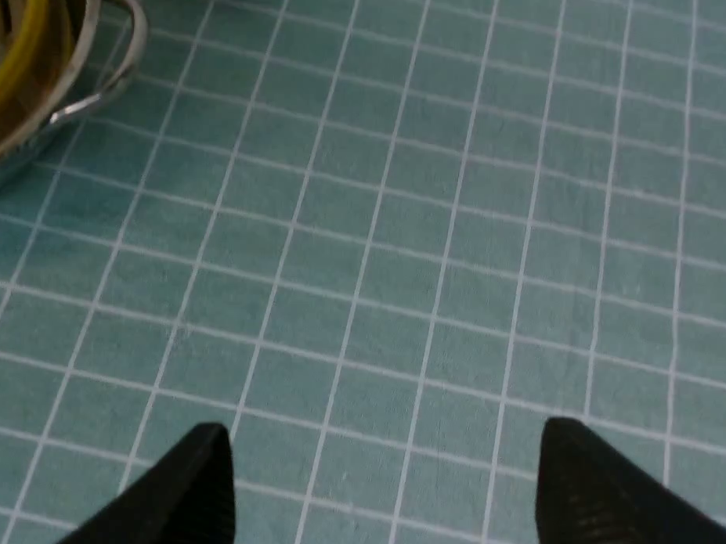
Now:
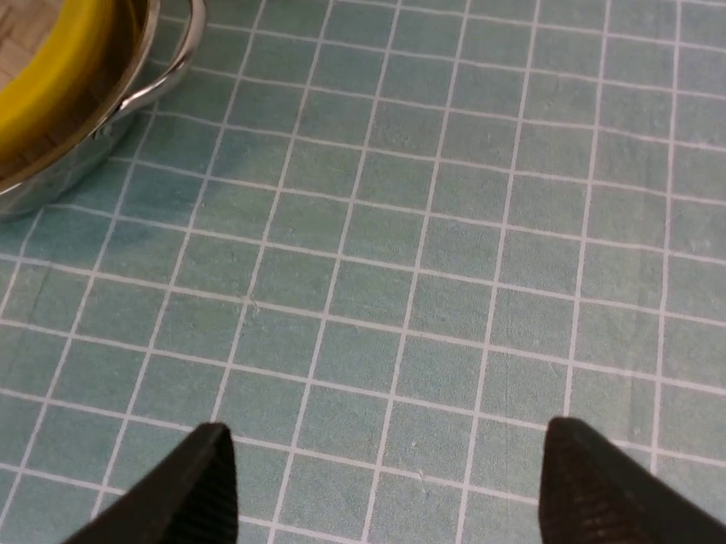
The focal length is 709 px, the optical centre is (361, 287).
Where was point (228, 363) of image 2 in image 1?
[154, 387]
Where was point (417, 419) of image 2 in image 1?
[350, 451]
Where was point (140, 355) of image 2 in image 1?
[59, 375]
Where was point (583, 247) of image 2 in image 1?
[520, 286]
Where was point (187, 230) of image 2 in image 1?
[115, 245]
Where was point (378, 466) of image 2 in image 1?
[308, 498]
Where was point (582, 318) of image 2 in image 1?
[516, 355]
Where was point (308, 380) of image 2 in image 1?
[238, 408]
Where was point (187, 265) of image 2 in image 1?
[113, 282]
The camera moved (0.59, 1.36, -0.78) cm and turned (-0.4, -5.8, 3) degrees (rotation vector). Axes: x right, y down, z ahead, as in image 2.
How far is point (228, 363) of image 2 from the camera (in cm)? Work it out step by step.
Match in image 1: (154, 387)
Lens distortion: small
Corrected for the turn = (154, 387) rotated by (0.4, 5.8, -3) degrees = (235, 388)
Disparity in y = 388 − 363 = 25 px
Pixels from centre = 388 − 287 = 101 px
Depth = (focal length × move down − pixels from centre × move ahead) / disparity = (709 × 1.36 − 101 × (-0.78)) / 25 = (964.24 − (-78.78)) / 25 = 1043.02 / 25 = 41.7 cm
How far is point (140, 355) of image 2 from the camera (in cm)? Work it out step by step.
Match in image 1: (59, 375)
Lens distortion: small
Corrected for the turn = (59, 375) rotated by (0.4, 5.8, -3) degrees = (145, 380)
Disparity in y = 380 − 355 = 25 px
Pixels from centre = 380 − 287 = 93 px
Depth = (focal length × move down − pixels from centre × move ahead) / disparity = (709 × 1.36 − 93 × (-0.78)) / 25 = (964.24 − (-72.54)) / 25 = 1036.78 / 25 = 41.5 cm
